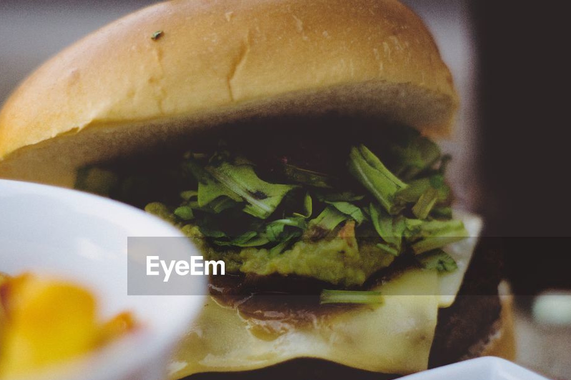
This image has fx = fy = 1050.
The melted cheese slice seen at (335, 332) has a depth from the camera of 26 cm.
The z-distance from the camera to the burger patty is 27 cm.
